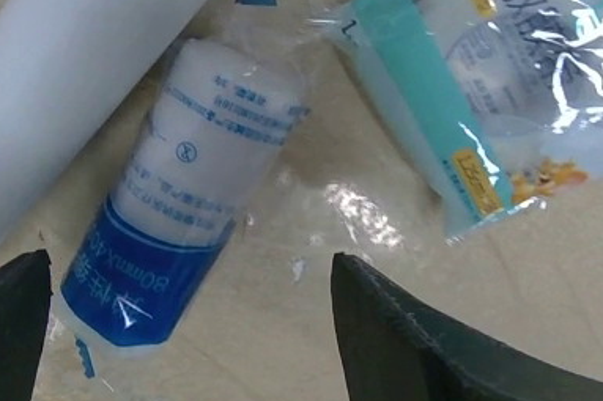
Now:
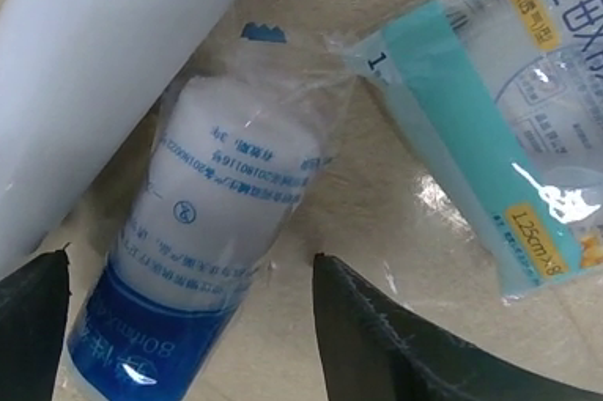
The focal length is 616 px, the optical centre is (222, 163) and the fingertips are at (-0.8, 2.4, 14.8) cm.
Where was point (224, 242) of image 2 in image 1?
[219, 179]
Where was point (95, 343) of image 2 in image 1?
[93, 282]
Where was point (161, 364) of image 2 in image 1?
[155, 298]
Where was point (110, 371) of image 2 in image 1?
[108, 308]
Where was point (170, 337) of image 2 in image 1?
[165, 271]
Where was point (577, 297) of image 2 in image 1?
[506, 239]
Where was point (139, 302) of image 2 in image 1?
[138, 239]
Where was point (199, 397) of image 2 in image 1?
[173, 350]
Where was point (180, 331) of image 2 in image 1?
[174, 265]
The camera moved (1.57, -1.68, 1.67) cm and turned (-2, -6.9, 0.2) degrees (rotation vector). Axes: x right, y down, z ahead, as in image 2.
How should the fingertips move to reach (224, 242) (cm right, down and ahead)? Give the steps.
In image 1: (219, 179)
Lens distortion: small
Corrected for the turn = (219, 179) rotated by (2, 6.9, -0.2) degrees = (294, 157)
Disparity in y = 157 - 242 = -85 px
Pixels from centre = 157 - 163 = -6 px
Depth = (focal length * move down - pixels from centre * move ahead) / disparity = (616 * (-1.68) - (-6) * 1.67) / (-85) = (-1034.88 - (-10.02)) / (-85) = -1024.86 / (-85) = 12.1 cm
Right of the camera = (x - centre x) * depth / focal length = (224 - 222) * 12.1 / 616 = 0.0 cm
Down from the camera = (y - centre y) * depth / focal length = (242 - 163) * 12.1 / 616 = 1.6 cm
From the fingertips = (right, down, depth) - fingertips = (0.0, 1.6, 12.1) - (-0.8, 2.4, 14.8) = (0.8, -0.8, -2.7) cm
Between the fingers? no
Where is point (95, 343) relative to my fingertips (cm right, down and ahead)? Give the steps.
In image 1: (93, 282)
Lens distortion: small
Corrected for the turn = (93, 282) rotated by (2, 6.9, -0.2) degrees = (170, 258)
Disparity in y = 258 - 343 = -85 px
Pixels from centre = 258 - 163 = 95 px
Depth = (focal length * move down - pixels from centre * move ahead) / disparity = (616 * (-1.68) - 95 * 1.67) / (-85) = (-1034.88 - 158.65) / (-85) = -1193.53 / (-85) = 14.0 cm
Right of the camera = (x - centre x) * depth / focal length = (95 - 222) * 14.0 / 616 = -2.9 cm
Down from the camera = (y - centre y) * depth / focal length = (343 - 163) * 14.0 / 616 = 4.1 cm
From the fingertips = (right, down, depth) - fingertips = (-2.9, 4.1, 14.0) - (-0.8, 2.4, 14.8) = (-2.1, 1.7, -0.8) cm
Between the fingers? maybe
